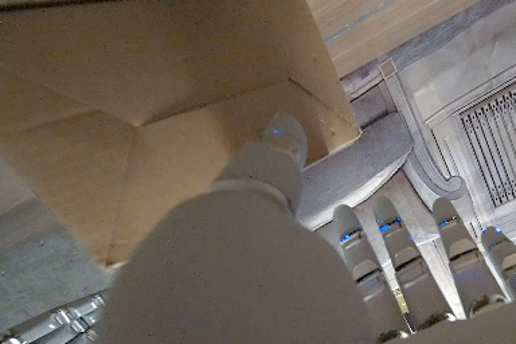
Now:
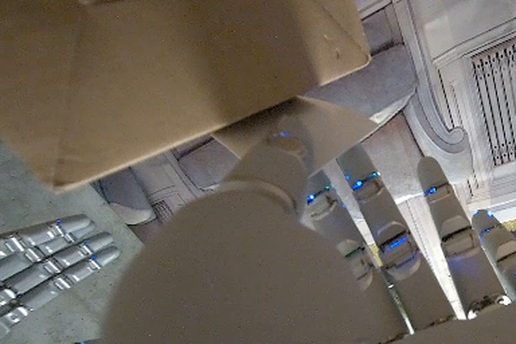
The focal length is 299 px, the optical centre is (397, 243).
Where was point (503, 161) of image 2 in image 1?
[502, 202]
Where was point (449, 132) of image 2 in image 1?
[447, 181]
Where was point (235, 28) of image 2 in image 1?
[249, 125]
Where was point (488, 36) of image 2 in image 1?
[472, 95]
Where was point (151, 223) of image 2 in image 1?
hidden
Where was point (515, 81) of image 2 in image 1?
[502, 129]
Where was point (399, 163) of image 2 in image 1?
[403, 214]
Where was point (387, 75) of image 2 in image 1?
[385, 139]
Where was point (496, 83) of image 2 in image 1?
[485, 134]
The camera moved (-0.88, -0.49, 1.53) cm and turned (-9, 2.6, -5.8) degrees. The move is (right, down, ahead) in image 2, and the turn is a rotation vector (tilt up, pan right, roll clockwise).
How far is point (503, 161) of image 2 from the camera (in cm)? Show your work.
Match in image 1: (502, 202)
Lens distortion: small, but non-square pixels can throw off triangulation
Depth by eye: about 59.5 cm
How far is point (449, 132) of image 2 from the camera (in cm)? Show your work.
Match in image 1: (447, 181)
Lens distortion: small, but non-square pixels can throw off triangulation
Depth by eye: about 58.4 cm
